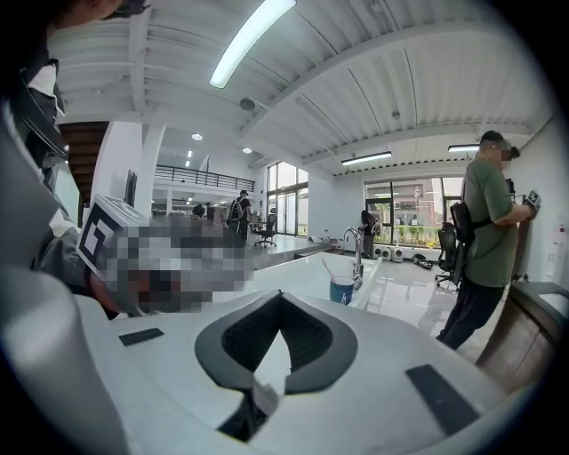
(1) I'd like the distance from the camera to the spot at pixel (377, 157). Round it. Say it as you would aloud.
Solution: Two hundred twenty-six centimetres
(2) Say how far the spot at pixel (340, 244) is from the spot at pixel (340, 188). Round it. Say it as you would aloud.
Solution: One hundred ninety-eight centimetres
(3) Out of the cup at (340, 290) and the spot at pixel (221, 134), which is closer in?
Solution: The cup at (340, 290)
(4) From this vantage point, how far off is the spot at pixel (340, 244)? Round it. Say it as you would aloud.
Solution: Four hundred forty-seven centimetres
